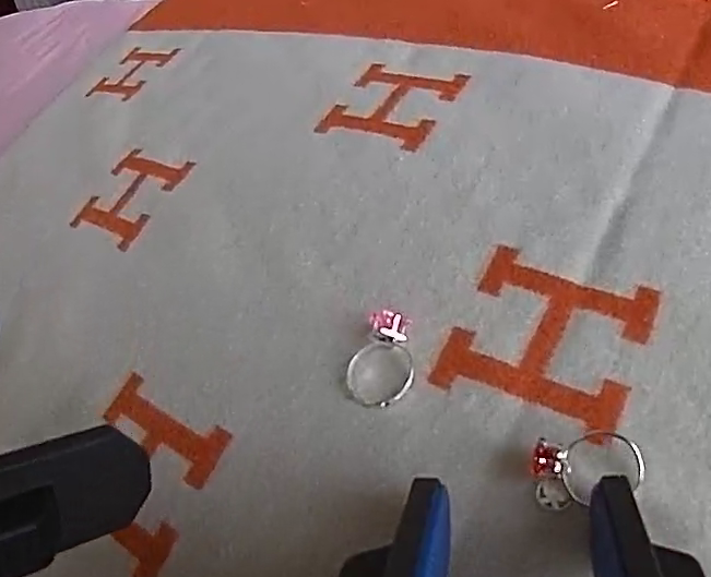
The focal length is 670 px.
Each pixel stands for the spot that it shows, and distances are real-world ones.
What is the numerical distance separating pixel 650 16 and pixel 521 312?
15.0 centimetres

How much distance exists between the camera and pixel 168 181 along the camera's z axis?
24.6 cm

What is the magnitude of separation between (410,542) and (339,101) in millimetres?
181

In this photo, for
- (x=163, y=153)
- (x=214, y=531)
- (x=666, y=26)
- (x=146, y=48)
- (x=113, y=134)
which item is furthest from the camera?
(x=146, y=48)

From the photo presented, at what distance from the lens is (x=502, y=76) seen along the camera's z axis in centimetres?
22.4

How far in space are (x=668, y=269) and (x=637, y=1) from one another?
14.6 centimetres

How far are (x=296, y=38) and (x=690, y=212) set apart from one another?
0.200 meters

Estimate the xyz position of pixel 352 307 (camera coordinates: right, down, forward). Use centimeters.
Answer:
(-0.1, 0.5, 17.6)

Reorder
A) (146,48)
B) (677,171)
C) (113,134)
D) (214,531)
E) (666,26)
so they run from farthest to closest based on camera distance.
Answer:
(146,48) → (113,134) → (666,26) → (677,171) → (214,531)

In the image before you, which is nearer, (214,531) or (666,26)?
(214,531)

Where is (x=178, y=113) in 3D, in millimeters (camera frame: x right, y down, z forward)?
(-80, -75, 279)

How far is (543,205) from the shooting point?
6.99 inches

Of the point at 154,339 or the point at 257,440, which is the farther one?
the point at 154,339

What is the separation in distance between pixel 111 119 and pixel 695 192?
25.8 centimetres

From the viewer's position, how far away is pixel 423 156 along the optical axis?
0.207m

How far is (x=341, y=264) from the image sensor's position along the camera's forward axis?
0.613ft

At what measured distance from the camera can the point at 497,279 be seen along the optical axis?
166mm

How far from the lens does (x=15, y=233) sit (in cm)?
26.7

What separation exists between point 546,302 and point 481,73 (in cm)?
10.9

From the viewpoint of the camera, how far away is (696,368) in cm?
13.2

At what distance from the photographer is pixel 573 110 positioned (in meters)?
0.201

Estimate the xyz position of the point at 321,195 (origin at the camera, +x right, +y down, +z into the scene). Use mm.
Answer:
(-11, -29, 210)
